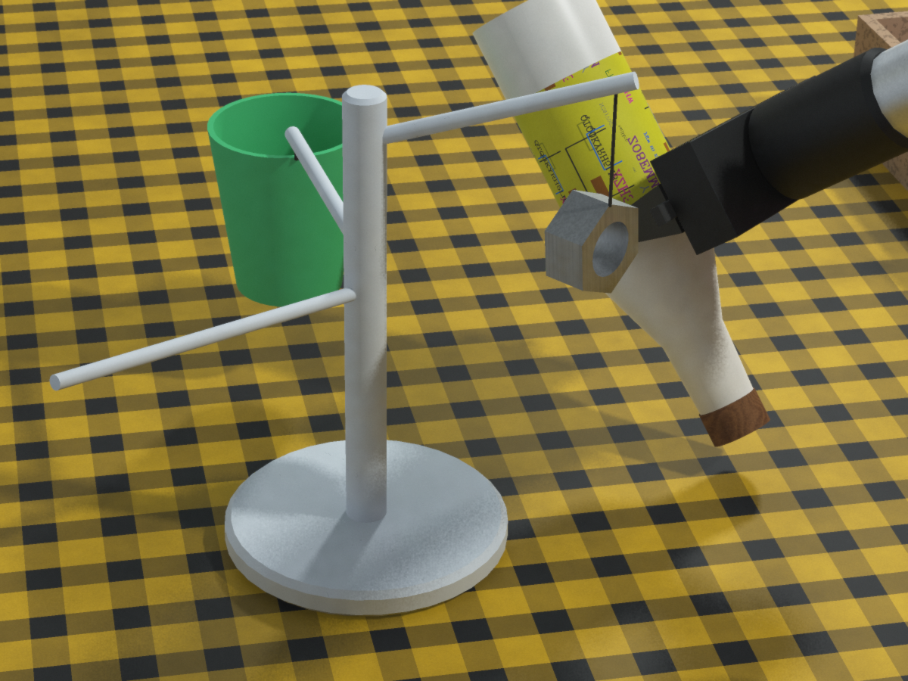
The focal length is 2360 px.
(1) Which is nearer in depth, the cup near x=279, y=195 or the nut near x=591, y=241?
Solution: the nut
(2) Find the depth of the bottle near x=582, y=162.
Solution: 43.8 inches
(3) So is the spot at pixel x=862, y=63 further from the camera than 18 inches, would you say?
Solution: yes
